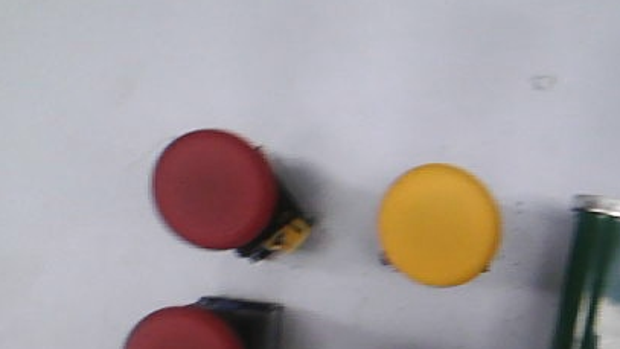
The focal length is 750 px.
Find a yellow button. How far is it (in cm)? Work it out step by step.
Position in the image: (441, 223)
Opposite edges: (384, 197), (494, 252)
Size in the image = √((494 − 384)² + (252 − 197)²) = 123 px
Real size ≈ 3.8 cm
Distance from the camera = focal length × real size / size in the image = 750 × 3.8 / 123 = 23.2 cm
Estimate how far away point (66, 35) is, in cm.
31.0
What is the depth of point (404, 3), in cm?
30.3
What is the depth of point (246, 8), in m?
0.306
